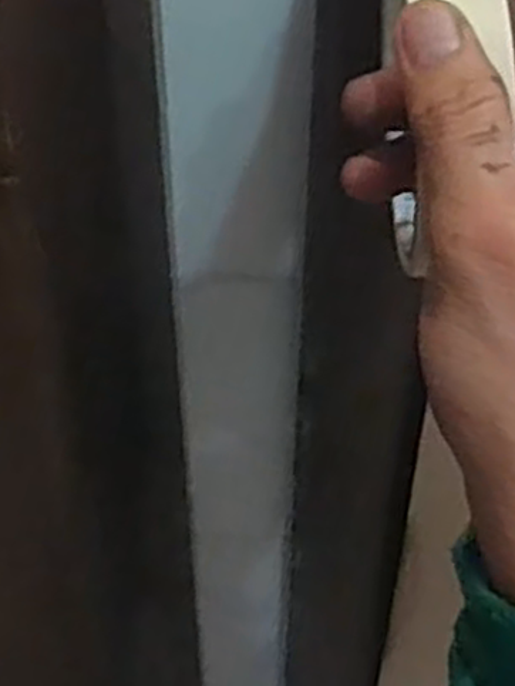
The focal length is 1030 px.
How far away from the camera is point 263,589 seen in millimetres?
568

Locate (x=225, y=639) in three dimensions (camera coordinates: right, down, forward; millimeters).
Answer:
(-19, 176, 610)

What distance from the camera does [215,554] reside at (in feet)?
1.794

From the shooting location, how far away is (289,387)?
46.3 centimetres

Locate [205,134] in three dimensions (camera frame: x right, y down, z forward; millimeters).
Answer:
(-18, -75, 375)

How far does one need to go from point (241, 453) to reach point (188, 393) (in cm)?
4.7

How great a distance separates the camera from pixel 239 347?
0.445m

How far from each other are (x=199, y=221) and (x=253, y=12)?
87mm

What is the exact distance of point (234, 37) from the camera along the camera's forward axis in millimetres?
350

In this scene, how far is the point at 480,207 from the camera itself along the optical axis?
0.710 ft

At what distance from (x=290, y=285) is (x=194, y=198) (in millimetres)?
57

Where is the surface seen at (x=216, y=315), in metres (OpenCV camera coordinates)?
(-0.017, -0.011, 0.432)

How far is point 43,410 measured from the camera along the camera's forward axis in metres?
0.649

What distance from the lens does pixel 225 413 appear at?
1.546ft

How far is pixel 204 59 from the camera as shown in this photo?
355 mm

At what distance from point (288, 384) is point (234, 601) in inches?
6.84
